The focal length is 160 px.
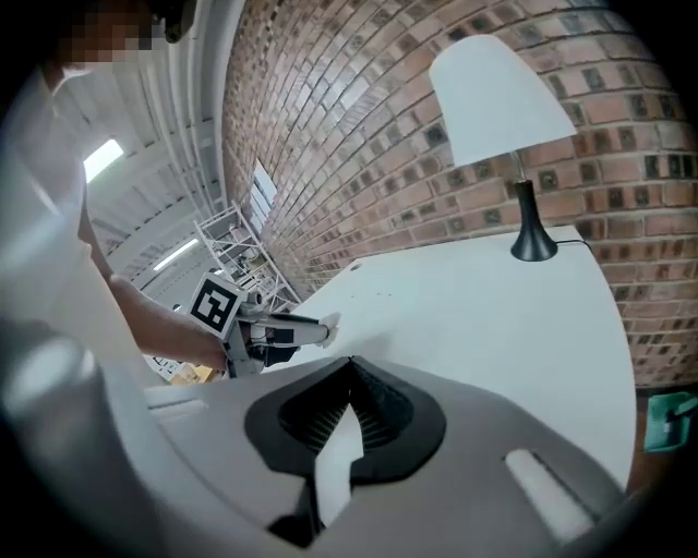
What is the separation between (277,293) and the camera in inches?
100.54

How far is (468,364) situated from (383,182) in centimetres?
52.9

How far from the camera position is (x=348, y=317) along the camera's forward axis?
1.297ft

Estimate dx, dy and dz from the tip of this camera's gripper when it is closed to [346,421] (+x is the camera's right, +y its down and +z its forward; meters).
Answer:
(0.001, 0.130, 0.065)

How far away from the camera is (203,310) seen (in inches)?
6.36

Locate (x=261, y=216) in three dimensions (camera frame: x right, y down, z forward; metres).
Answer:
(-0.930, -0.641, 1.527)

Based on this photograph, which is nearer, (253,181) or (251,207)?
(253,181)

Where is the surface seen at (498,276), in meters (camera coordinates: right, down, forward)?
(0.264, -0.003, 0.237)

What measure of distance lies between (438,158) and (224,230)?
8.953 ft

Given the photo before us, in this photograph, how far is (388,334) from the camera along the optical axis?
0.911 feet

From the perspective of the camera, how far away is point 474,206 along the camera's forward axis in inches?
13.61

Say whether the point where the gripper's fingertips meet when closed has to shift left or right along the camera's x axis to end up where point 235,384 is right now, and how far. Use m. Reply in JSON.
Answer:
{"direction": "left", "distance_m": 0.048}

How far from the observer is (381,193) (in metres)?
0.519

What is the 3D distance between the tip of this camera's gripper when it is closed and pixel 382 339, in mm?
187

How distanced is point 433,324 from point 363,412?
19.9 centimetres

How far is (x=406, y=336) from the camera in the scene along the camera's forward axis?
25.3 centimetres

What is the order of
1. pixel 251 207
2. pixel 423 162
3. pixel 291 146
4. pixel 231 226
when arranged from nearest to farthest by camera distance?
1. pixel 423 162
2. pixel 291 146
3. pixel 251 207
4. pixel 231 226

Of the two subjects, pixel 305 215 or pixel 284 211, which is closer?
pixel 305 215

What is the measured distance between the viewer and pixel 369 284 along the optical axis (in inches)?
19.64

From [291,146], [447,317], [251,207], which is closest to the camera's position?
[447,317]

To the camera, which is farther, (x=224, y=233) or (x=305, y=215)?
(x=224, y=233)

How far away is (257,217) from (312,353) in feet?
5.866

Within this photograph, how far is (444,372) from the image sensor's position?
0.168 m

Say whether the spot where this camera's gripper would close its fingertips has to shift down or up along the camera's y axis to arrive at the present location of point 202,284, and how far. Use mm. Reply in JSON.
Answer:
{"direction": "up", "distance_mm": 44}

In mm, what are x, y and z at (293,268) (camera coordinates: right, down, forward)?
(-630, -105, 1759)

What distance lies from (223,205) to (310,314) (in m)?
3.880

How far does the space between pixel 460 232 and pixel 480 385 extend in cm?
41.4
